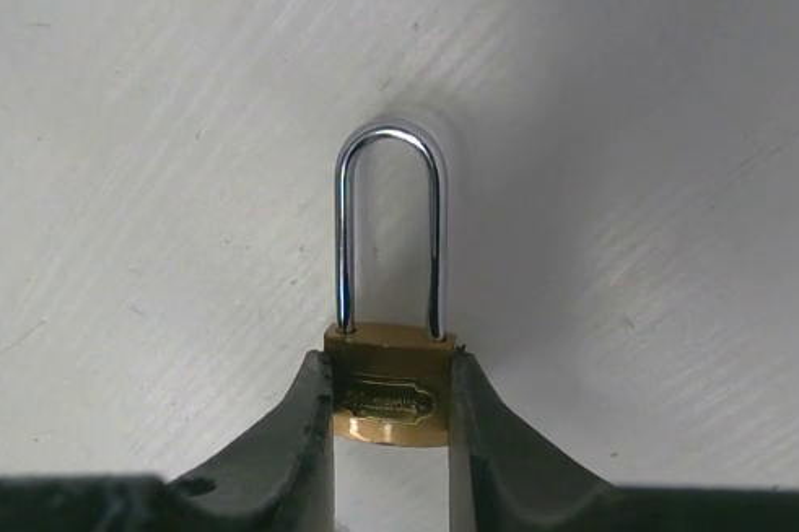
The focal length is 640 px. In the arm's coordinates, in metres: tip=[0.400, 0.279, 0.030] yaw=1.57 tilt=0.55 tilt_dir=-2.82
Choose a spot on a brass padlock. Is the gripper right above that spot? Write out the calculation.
Brass padlock: at (392, 368)
Where the gripper would land: (398, 365)
Gap right in the image: about 0.000 m
Gap up in the image: about 0.002 m
Image right, in the arm's axes = (cos(yaw), sin(yaw)) = (cos(1.57), sin(1.57)) = (0.001, 1.000)
Image up, in the arm's axes = (-sin(yaw), cos(yaw)) = (-1.000, 0.001)
Move = gap right * image right + gap up * image up = 0.000 * (0.001, 1.000) + 0.002 * (-1.000, 0.001) = (-0.002, 0.000) m
Target = tip + move = (0.400, 0.279) + (-0.002, 0.000) = (0.398, 0.279) m
Length of the move = sqrt((-0.002)^2 + 0.000^2) = 0.002 m
Lined up (within 0.02 m)? 0.002 < 0.02, so yes
